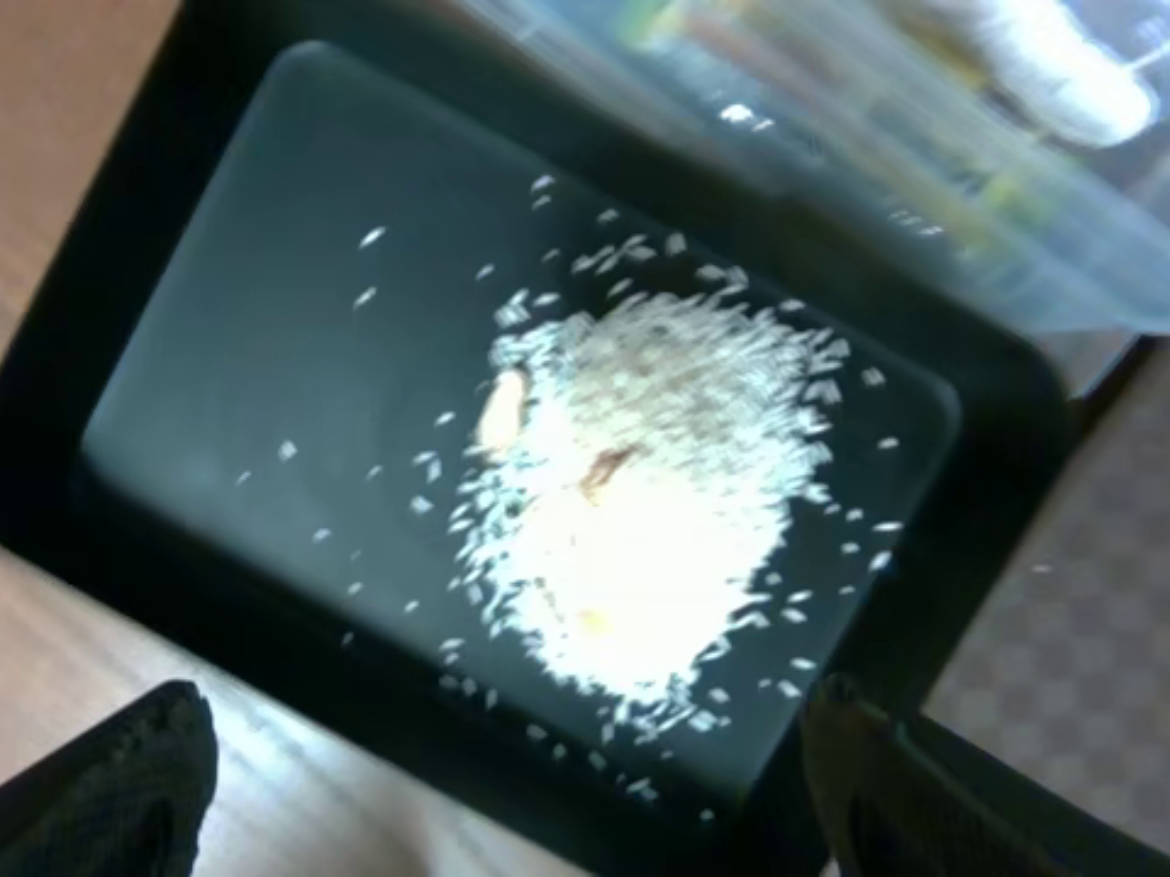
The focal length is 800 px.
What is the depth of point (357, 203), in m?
0.252
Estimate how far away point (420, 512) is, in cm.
25.5
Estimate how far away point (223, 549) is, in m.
0.259
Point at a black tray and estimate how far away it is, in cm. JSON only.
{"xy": [196, 354], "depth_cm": 25.6}
